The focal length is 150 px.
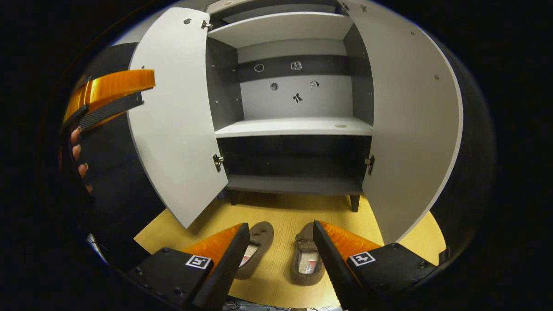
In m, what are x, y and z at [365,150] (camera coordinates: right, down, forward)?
(0.269, -0.020, 0.385)

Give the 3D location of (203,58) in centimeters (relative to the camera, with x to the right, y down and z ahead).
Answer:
(-22.7, -34.6, 31.6)

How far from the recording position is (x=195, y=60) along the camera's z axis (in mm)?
290

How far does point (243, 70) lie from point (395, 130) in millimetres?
640

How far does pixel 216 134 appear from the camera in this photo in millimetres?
416

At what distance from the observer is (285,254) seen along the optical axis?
31.4 centimetres

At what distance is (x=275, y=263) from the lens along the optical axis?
0.287 metres

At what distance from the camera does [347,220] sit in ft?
1.312

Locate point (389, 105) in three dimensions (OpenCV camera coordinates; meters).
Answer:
(0.230, -0.119, 0.214)

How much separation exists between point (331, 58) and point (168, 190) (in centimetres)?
75.1

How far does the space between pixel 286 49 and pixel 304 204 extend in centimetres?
73.7

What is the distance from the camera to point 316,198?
539mm

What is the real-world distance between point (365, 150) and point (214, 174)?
0.466 meters

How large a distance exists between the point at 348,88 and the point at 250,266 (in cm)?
76.8

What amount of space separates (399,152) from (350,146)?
1.288 feet

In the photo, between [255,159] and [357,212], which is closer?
[357,212]

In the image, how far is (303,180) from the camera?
1.538 ft

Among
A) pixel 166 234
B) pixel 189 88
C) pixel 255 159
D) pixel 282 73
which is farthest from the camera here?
pixel 255 159

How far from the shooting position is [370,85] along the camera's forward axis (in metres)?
0.312

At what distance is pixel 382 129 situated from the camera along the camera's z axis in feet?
0.859

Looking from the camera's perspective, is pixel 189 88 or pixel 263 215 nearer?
pixel 189 88

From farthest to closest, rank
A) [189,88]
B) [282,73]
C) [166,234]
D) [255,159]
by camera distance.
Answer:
[255,159] > [282,73] > [166,234] > [189,88]

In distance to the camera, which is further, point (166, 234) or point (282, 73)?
point (282, 73)
